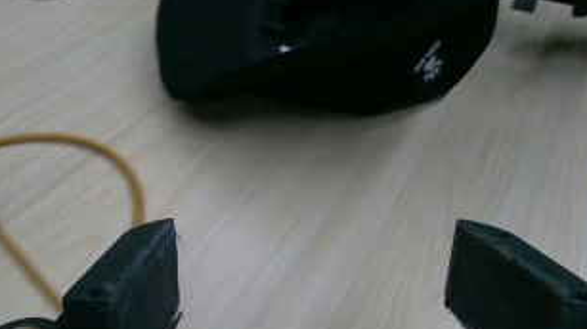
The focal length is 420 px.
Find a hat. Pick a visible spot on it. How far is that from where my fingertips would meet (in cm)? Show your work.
Where the fingertips would meet: pixel (312, 247), depth ≈ 11.4 cm
Hat: pixel (352, 52), depth ≈ 25.7 cm
Ahead = object depth − fingertip depth = 25.7 − 11.4 = 14.3 cm
Right of the fingertips ≈ 3.7 cm
Down from the fingertips ≈ -11.2 cm
Distance = √(ahead² + right² + down²) = √(14.3² + 3.7² + (-11.2)²) = 18.5 cm
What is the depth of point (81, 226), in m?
0.229
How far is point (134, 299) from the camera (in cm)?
7.4
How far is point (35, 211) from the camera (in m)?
0.235
